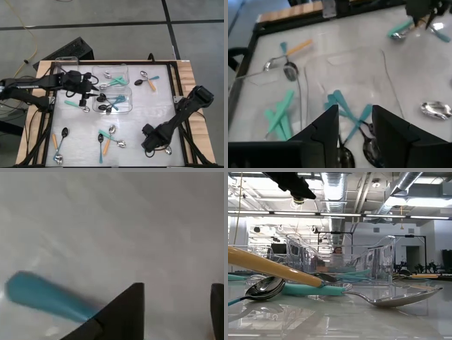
Question: Depth ordering question: point (x=115, y=178) in front of point (x=16, y=251) relative to the camera?
(A) Yes
(B) No
Answer: (A)

Question: how far between point (x=37, y=272) and the teal handle near (x=59, y=302)
Answer: 2.1 cm

Question: Estimate how far from the lens the teal handle near (x=59, y=302) is.
(A) 51.3 cm
(B) 16.3 cm
(C) 9.2 cm
(D) 28.9 cm
Answer: (B)

Question: Depth estimate for point (x=84, y=243), please.
(A) 14.4 cm
(B) 6.9 cm
Answer: (A)

Question: How far is point (x=173, y=203) from me, looking through this camera?
(A) 12.7 cm
(B) 20.9 cm
Answer: (A)

Question: the depth at point (x=37, y=272)?
(A) 15.7 cm
(B) 9.2 cm
(C) 3.2 cm
(D) 5.4 cm
Answer: (A)

Question: Can you tell how far point (x=101, y=241) is from the camera?
(A) 8.8 cm
(B) 14.2 cm
Answer: (B)

Question: Point (x=101, y=241) and point (x=115, y=178): distance?
(A) 15.5 cm
(B) 7.1 cm
(C) 3.2 cm
(D) 1.5 cm
Answer: (C)

